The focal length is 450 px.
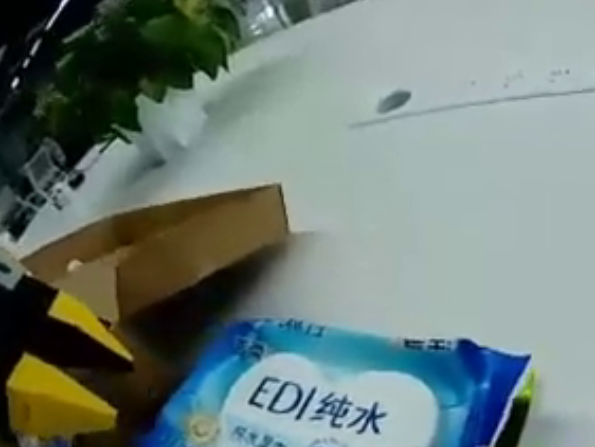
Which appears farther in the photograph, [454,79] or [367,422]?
[454,79]

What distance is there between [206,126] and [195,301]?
48.0cm

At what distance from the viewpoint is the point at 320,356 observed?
20.3cm

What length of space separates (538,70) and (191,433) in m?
0.392

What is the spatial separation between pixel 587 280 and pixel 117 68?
2.217 feet

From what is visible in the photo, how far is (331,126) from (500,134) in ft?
0.687

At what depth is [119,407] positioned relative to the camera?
0.743ft

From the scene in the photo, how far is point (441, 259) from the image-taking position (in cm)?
25.3

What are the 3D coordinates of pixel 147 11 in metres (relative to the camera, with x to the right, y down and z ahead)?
(-0.262, -0.325, 0.628)

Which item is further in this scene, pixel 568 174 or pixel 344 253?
pixel 344 253

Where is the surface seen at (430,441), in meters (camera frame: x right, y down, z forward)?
(0.042, 0.076, 0.137)

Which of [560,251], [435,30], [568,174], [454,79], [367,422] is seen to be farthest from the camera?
[435,30]

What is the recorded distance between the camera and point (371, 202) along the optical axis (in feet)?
1.099

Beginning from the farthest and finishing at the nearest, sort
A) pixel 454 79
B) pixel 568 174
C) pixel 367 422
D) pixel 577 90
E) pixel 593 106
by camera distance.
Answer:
pixel 454 79 > pixel 577 90 > pixel 593 106 > pixel 568 174 > pixel 367 422

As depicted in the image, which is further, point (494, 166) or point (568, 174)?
point (494, 166)

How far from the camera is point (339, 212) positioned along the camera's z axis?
34.7cm

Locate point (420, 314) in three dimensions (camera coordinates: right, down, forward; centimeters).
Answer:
(6.6, 5.0, 23.4)

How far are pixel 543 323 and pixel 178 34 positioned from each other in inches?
24.85

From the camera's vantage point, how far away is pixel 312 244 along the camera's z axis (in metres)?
0.338

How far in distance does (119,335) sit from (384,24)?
0.653m

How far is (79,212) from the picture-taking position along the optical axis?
38.81 inches

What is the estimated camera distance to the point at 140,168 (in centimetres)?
86.8

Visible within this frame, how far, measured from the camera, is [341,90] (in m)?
0.549
